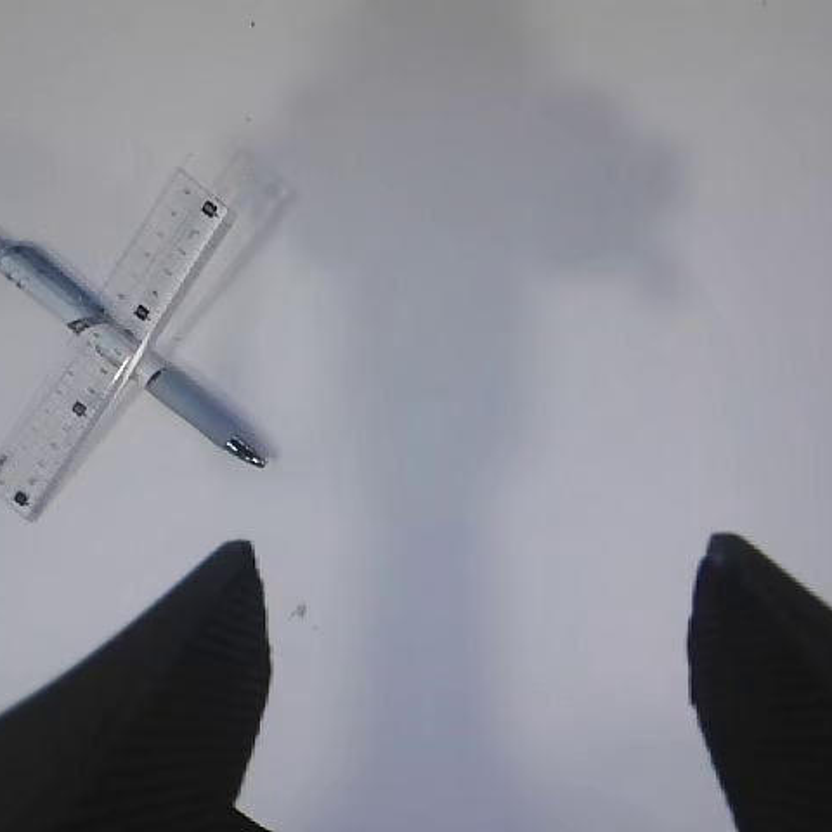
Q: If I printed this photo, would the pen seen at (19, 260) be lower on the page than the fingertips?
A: No
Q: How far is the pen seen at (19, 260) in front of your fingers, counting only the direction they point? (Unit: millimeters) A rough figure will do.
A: 237 mm
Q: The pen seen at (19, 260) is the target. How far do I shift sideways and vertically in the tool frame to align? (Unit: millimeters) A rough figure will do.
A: Left 176 mm, down 24 mm
